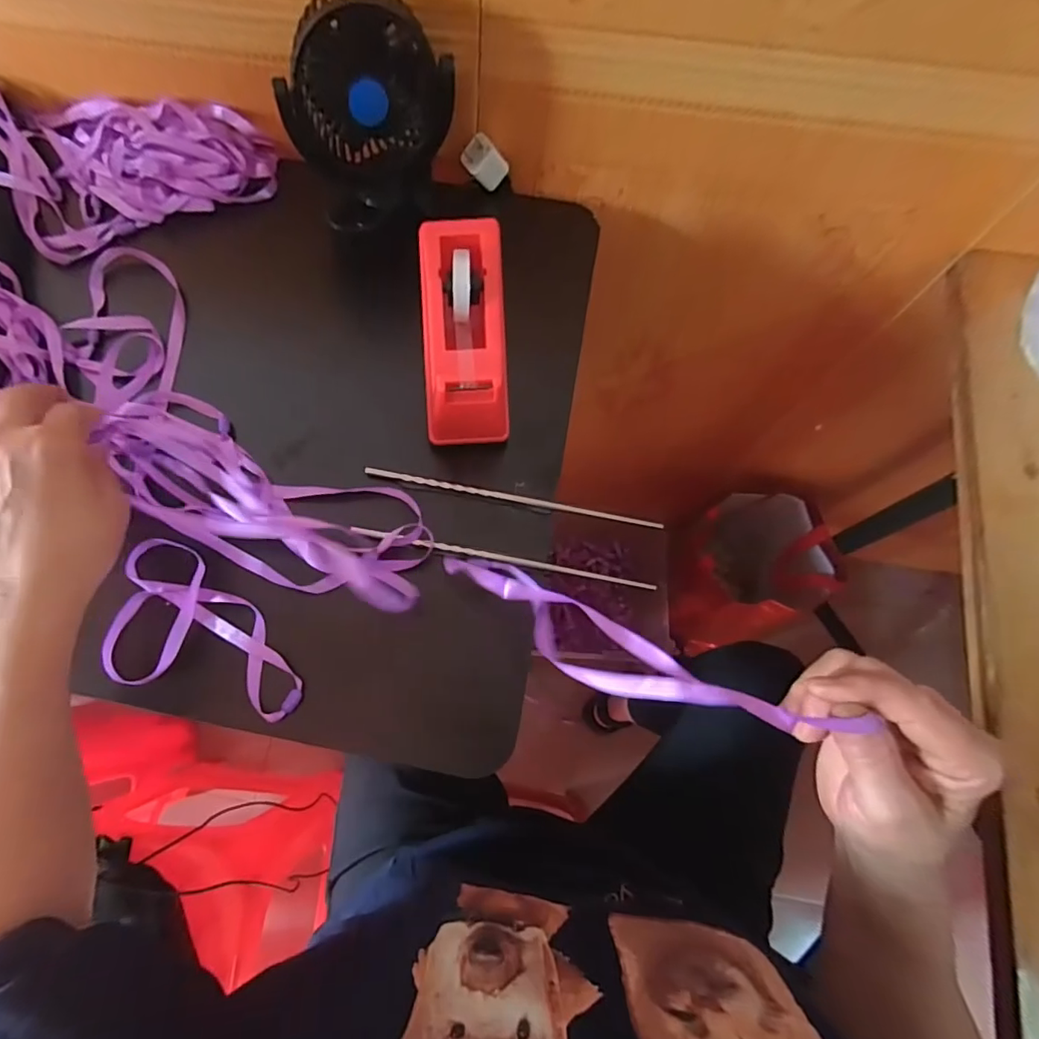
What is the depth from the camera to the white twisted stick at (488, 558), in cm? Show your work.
Edges: (350, 529), (656, 587)
True span parallel to the image plane ≈ 22.4 cm
Span in the image = √((656 - 350)² + (587 - 529)²) = 311 px
Focal length ≈ 540 px
Depth = focal length · true span / span in the image = 540 · 22.4 / 311 = 38.9 cm
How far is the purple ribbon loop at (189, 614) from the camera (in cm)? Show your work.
Edges: (101, 642), (303, 694)
True span parallel to the image plane ≈ 14.5 cm
Span in the image = √((303 - 101)² + (694 - 642)²) = 209 px
Depth = focal length · true span / span in the image = 540 · 14.5 / 209 = 37.5 cm
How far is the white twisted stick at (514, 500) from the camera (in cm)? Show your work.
Edges: (364, 470), (663, 527)
True span parallel to the image plane ≈ 22.5 cm
Span in the image = √((663 - 364)² + (527 - 470)²) = 304 px
Depth = focal length · true span / span in the image = 540 · 22.5 / 304 = 40.0 cm
